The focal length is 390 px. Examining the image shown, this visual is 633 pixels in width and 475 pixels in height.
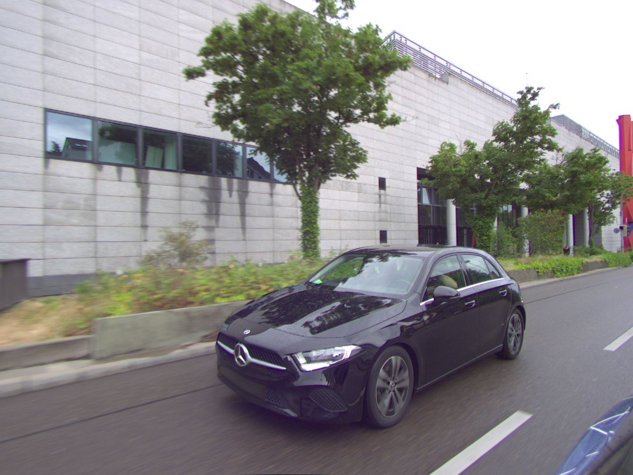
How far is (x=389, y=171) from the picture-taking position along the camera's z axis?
78.7 feet

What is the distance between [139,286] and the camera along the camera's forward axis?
5188 millimetres

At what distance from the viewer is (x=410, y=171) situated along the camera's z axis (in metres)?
25.6

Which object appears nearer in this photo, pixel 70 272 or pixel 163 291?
pixel 163 291

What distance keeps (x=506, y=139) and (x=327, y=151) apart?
1258cm

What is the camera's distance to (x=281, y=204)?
18138 mm

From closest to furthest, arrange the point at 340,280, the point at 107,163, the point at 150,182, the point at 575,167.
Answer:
the point at 340,280
the point at 107,163
the point at 150,182
the point at 575,167

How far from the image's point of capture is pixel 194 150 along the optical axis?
19.4 m

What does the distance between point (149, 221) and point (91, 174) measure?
95.2 inches

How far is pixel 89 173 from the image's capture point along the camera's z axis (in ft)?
40.9

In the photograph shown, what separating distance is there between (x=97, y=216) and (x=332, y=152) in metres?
8.03

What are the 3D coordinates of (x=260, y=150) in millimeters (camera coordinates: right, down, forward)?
(-1963, -2939, 13661)

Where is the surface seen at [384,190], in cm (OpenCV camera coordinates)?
(399, -267, 2354)

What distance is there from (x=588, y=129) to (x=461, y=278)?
73138mm

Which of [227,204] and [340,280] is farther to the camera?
[227,204]

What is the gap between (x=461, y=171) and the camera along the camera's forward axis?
65.2ft

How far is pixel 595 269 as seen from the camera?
19.7 metres

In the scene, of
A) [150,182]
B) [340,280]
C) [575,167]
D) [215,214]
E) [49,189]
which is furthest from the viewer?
[575,167]

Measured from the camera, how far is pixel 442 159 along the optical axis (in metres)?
20.6

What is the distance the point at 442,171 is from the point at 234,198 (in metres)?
10.6

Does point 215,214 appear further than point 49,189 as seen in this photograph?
Yes

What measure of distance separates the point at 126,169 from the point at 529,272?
14.4 m

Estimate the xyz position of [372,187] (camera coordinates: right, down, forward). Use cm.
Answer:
(318, -280, 2281)
